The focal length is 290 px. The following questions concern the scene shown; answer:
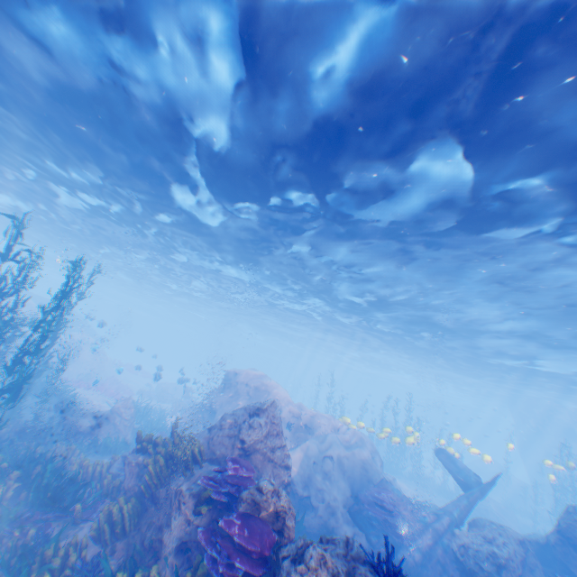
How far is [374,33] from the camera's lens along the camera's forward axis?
6121 millimetres

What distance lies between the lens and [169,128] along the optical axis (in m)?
10.6

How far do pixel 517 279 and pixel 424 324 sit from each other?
402 inches

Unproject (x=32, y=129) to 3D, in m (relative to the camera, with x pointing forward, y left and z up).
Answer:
(13.17, 11.67, 7.27)

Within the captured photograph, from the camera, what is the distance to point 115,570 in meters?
5.66

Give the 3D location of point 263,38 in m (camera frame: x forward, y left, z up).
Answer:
(6.83, 0.59, 5.92)

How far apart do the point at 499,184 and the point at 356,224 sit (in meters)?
5.27

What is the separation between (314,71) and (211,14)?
265 centimetres

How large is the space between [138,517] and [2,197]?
28935 mm

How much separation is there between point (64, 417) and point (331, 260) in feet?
57.4

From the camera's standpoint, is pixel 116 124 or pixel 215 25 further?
pixel 116 124

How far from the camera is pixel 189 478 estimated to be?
7258 millimetres

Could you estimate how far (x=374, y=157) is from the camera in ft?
29.9

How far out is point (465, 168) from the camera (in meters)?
8.53

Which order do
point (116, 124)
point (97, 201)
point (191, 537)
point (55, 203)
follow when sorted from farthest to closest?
point (55, 203)
point (97, 201)
point (116, 124)
point (191, 537)

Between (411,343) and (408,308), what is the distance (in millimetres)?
11007

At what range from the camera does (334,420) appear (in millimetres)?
17812

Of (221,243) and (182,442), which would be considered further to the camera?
(221,243)

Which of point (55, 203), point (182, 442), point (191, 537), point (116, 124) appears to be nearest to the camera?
point (191, 537)

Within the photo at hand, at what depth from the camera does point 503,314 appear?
1703cm

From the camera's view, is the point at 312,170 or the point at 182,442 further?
the point at 312,170

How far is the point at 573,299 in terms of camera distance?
13.4m

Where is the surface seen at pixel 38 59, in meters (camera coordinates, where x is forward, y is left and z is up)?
(9.36, 8.12, 7.41)
